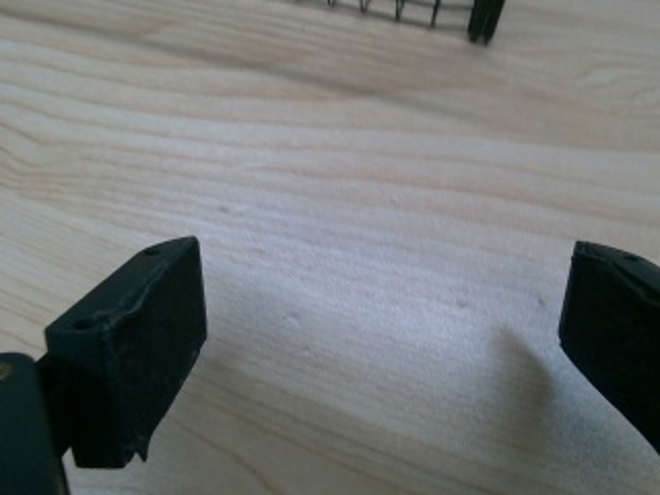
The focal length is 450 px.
camera to pixel 366,390 distance pls
Reply in plain English.
In camera coordinates, pixel 366,390 has a depth of 102 millimetres.

Estimate how far pixel 584,199 lies from pixel 298,318 in the physical scene. Reply in plain English.
Going straight from pixel 298,318 to pixel 584,199 covers 88 millimetres.

How far into the scene is pixel 298,318, counting from the camera? Reply in plain English.
Along the camera's viewing axis, pixel 298,318 is 110 millimetres out.

Now find how far pixel 225,368 is from pixel 275,283. Reply in plain English.
The real-world distance between pixel 275,283 and pixel 225,368 is approximately 24 millimetres.

Work out which of pixel 275,283 and pixel 161,252 is closer to the camera. Reply in plain English.
Looking at pixel 275,283 and pixel 161,252, the camera sits closer to pixel 161,252.

How much distance separates the camera from pixel 225,368? Reply in plain English.
Looking through the camera, pixel 225,368 is about 105 millimetres away.

